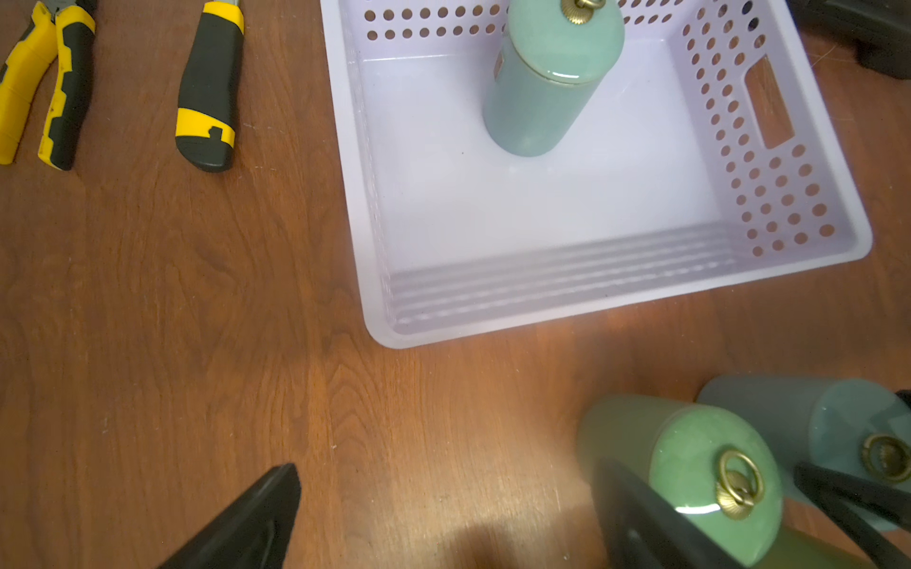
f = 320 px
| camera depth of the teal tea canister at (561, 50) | 8 inches |
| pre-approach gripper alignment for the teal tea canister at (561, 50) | right: 3 inches, up: 5 inches |
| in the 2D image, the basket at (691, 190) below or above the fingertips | above |
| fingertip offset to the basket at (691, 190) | right: 9 inches, up: 1 inch, forward: 10 inches |
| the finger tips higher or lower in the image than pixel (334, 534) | higher |
